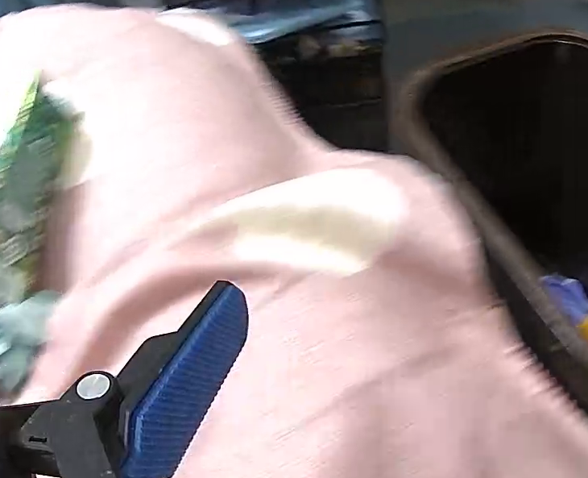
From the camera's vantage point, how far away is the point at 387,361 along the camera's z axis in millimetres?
170

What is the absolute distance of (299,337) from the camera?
175mm

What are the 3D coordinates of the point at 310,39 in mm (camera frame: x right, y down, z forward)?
(16, -296, 706)

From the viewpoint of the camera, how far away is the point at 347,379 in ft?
0.538

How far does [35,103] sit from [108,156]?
2.04 inches

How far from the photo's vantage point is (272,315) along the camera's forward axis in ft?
0.591

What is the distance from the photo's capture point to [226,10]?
0.771m

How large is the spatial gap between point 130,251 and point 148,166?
57mm

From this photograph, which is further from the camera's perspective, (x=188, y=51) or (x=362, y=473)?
(x=188, y=51)

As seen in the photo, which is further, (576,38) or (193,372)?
(576,38)

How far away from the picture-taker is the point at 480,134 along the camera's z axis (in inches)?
15.51

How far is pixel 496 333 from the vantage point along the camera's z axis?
0.202 m

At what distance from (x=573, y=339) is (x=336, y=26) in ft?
2.092

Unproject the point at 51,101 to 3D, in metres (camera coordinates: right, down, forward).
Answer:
(-0.141, -0.067, 0.248)

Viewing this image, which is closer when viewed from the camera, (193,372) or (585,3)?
(193,372)

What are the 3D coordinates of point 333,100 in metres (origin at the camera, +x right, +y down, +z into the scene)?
(0.065, -0.236, 0.827)

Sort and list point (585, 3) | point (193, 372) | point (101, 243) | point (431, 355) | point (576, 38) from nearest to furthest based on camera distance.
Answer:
point (193, 372)
point (431, 355)
point (101, 243)
point (576, 38)
point (585, 3)

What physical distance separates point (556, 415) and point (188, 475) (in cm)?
15.3

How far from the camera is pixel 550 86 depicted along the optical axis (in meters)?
0.373

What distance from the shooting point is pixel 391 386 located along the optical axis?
16.4 cm

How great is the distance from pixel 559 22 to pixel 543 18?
0.073m

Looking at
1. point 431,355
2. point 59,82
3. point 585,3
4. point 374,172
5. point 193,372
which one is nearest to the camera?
point 193,372

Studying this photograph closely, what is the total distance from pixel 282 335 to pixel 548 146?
366 millimetres
